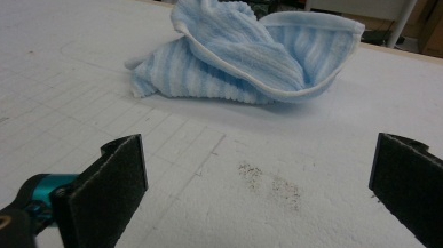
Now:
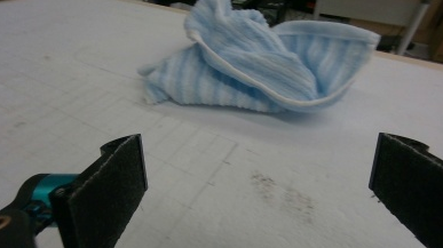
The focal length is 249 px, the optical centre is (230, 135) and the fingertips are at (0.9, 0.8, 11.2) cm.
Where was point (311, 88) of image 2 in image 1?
[299, 79]
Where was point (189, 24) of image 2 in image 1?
[175, 16]
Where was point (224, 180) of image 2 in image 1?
[212, 170]
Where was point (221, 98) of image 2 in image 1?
[209, 90]
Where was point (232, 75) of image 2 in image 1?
[219, 67]
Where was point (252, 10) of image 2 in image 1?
[239, 2]
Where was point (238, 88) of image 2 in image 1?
[226, 80]
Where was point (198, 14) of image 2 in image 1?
[184, 6]
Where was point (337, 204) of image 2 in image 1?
[323, 191]
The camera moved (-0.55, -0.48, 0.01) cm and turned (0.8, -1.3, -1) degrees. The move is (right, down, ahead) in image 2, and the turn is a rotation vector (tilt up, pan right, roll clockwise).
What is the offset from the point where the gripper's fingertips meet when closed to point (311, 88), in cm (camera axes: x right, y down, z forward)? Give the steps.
In image 1: (299, 79)
Lens distortion: small
Corrected for the turn = (299, 79) rotated by (-0.8, 1.3, 1) degrees = (306, 84)
Disparity in x = 306 - 311 = -5 px, too small to triangulate
Estimated depth ≈ 22.6 cm
Right of the camera = (x - centre x) × depth / focal length = (311 - 230) × 22.6 / 249 = 7.4 cm
Down from the camera = (y - centre y) × depth / focal length = (88 - 135) × 22.6 / 249 = -4.3 cm
Offset = (right, down, depth) - fingertips = (7.4, -4.3, 22.6) - (0.9, 0.8, 11.2) = (6.5, -5.1, 11.4) cm
Between the fingers? no
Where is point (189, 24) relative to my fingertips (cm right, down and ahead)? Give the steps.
In image 1: (175, 16)
Lens distortion: small
Corrected for the turn = (175, 16) rotated by (-0.8, 1.3, 1) degrees = (183, 20)
Disparity in x = 183 - 189 = -6 px, too small to triangulate
Estimated depth ≈ 25.1 cm
Right of the camera = (x - centre x) × depth / focal length = (189 - 230) × 25.1 / 249 = -4.1 cm
Down from the camera = (y - centre y) × depth / focal length = (24 - 135) × 25.1 / 249 = -11.2 cm
Offset = (right, down, depth) - fingertips = (-4.1, -11.2, 25.1) - (0.9, 0.8, 11.2) = (-5.0, -12.0, 13.9) cm
Between the fingers? no
